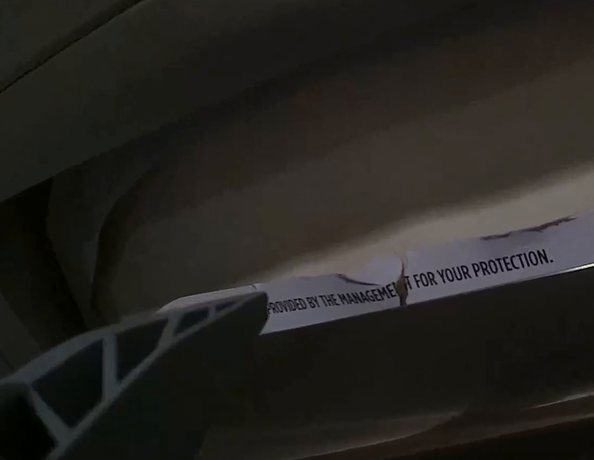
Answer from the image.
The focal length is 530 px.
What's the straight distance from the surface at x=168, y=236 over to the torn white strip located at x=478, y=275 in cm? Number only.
12.2
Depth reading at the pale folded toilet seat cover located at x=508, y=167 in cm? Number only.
14.7
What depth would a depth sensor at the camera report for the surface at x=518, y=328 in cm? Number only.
15.5
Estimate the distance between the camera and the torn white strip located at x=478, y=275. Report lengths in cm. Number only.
15.3
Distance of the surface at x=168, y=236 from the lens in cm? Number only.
21.7
